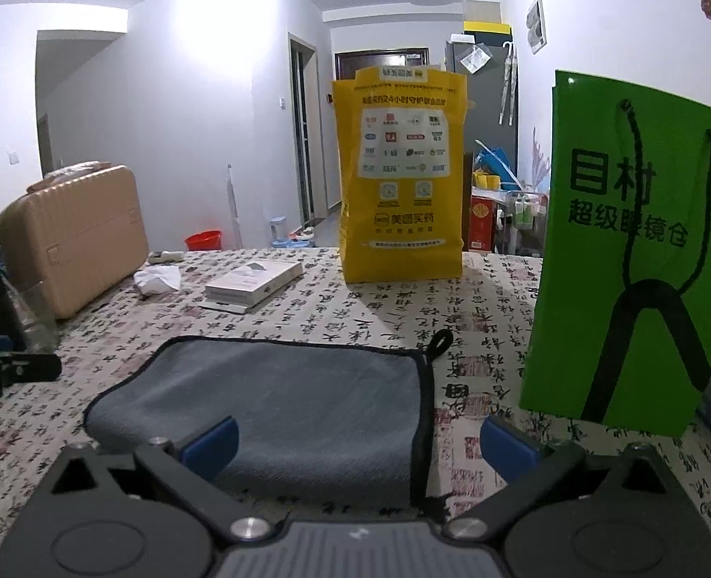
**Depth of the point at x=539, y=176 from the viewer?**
202 cm.

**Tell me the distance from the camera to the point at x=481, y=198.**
186 cm.

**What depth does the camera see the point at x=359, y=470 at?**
21 cm.

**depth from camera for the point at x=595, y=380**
25 cm.

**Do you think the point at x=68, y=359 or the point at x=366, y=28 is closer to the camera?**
The point at x=68, y=359.

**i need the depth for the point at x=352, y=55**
407 cm.

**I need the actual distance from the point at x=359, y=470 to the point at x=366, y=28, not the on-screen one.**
501 cm.

